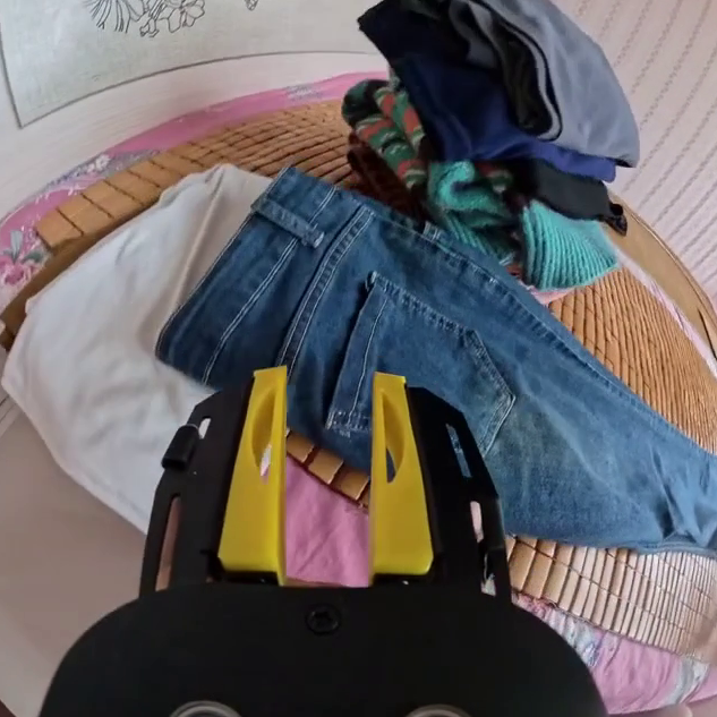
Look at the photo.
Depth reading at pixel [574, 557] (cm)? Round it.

Approximately 24cm.

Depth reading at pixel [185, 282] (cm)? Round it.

Approximately 24cm.

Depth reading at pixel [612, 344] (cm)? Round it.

Approximately 45cm.

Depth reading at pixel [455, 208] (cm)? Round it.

Approximately 27cm.

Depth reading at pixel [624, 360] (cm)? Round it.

Approximately 44cm.

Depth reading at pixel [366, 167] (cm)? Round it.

Approximately 36cm.

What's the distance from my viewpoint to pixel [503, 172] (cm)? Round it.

Somewhere near 23cm.

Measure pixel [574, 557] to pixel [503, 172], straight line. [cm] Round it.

roughly 37cm

